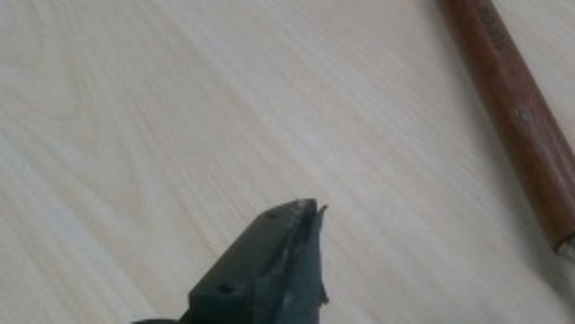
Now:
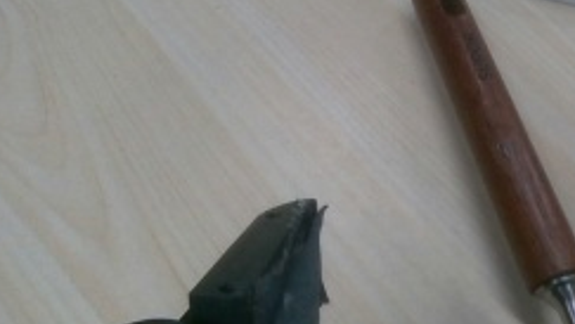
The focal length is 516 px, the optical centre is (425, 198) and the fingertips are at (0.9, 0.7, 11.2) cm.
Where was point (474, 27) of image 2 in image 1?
[488, 1]
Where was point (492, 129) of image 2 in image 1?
[510, 96]
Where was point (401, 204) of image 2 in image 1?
[423, 173]
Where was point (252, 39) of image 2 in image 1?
[272, 23]
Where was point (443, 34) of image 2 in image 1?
[458, 10]
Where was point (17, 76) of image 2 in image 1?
[50, 65]
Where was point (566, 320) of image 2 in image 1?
out of view
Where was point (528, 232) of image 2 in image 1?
[549, 191]
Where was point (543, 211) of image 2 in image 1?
[563, 171]
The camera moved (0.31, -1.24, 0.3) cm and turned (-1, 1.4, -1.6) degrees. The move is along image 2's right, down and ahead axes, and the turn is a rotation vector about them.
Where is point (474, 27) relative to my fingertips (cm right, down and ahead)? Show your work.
Match in image 1: (488, 1)
Lens distortion: small
Corrected for the turn = (488, 1) rotated by (1, -1.4, 1.6) degrees = (481, -7)
Disparity in y = -7 − 27 = -34 px
Pixels from centre = -7 − 198 = -205 px
Depth = (focal length × move down − pixels from centre × move ahead) ÷ disparity = (516 × (-1.24) − (-205) × 0.3) ÷ (-34) = (-639.84 − (-61.5)) ÷ (-34) = -578.34 ÷ (-34) = 17.0 cm
Right of the camera = (x − centre x) × depth ÷ focal length = (474 − 425) × 17.0 ÷ 516 = 1.6 cm
Down from the camera = (y − centre y) × depth ÷ focal length = (27 − 198) × 17.0 ÷ 516 = -5.6 cm
Offset = (right, down, depth) − fingertips = (1.6, -5.6, 17.0) − (0.9, 0.7, 11.2) = (0.7, -6.3, 5.8) cm
Between the fingers? no
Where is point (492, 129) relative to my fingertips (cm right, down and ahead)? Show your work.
Match in image 1: (510, 96)
Lens distortion: small
Corrected for the turn = (510, 96) rotated by (1, -1.4, 1.6) degrees = (500, 89)
Disparity in y = 89 − 129 = -40 px
Pixels from centre = 89 − 198 = -109 px
Depth = (focal length × move down − pixels from centre × move ahead) ÷ disparity = (516 × (-1.24) − (-109) × 0.3) ÷ (-40) = (-639.84 − (-32.7)) ÷ (-40) = -607.14 ÷ (-40) = 15.2 cm
Right of the camera = (x − centre x) × depth ÷ focal length = (492 − 425) × 15.2 ÷ 516 = 2.0 cm
Down from the camera = (y − centre y) × depth ÷ focal length = (129 − 198) × 15.2 ÷ 516 = -2.0 cm
Offset = (right, down, depth) − fingertips = (2.0, -2.0, 15.2) − (0.9, 0.7, 11.2) = (1.1, -2.7, 4.0) cm
Between the fingers? no
